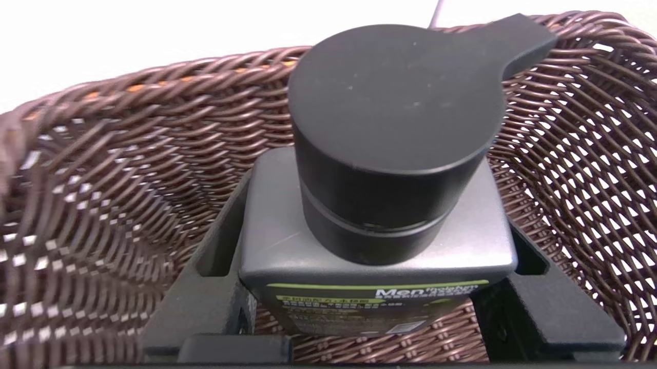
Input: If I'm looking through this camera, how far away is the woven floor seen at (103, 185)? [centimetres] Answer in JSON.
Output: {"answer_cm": 14.2}
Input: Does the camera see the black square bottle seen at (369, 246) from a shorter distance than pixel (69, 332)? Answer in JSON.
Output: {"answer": true}
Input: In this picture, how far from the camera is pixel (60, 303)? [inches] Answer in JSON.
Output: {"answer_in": 4.5}
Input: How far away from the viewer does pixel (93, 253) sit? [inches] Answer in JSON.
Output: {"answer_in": 5.3}
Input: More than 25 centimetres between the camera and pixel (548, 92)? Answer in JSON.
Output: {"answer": false}
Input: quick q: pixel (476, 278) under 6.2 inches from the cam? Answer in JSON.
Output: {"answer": true}
